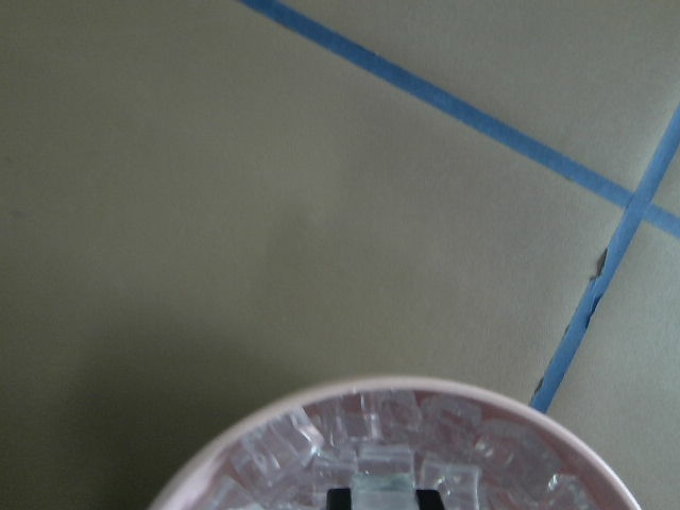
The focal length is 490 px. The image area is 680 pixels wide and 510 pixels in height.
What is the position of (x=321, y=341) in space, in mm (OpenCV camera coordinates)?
(-11, 47, 262)

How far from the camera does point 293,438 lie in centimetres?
20.4

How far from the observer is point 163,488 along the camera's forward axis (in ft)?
0.851

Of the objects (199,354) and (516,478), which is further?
(199,354)

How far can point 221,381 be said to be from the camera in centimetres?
26.0

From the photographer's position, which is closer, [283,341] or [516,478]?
[516,478]

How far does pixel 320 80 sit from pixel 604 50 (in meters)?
0.155

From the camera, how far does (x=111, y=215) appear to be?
0.257 metres

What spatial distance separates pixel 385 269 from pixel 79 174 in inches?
6.62

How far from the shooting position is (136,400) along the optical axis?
25.9 cm

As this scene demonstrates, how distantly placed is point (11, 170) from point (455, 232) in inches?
9.28

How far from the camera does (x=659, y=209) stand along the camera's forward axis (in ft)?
0.879

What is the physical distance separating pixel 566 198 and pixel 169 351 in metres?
0.228

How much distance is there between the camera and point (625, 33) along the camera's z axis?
0.267 meters

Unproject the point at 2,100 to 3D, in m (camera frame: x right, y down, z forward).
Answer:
(-0.177, -0.080, 0.255)

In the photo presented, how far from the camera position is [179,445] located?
259mm

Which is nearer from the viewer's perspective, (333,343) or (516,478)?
(516,478)

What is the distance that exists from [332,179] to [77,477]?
20.7 centimetres

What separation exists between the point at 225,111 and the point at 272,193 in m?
0.050

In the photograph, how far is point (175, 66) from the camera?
0.258m

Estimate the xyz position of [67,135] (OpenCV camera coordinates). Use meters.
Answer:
(-0.143, -0.062, 0.256)
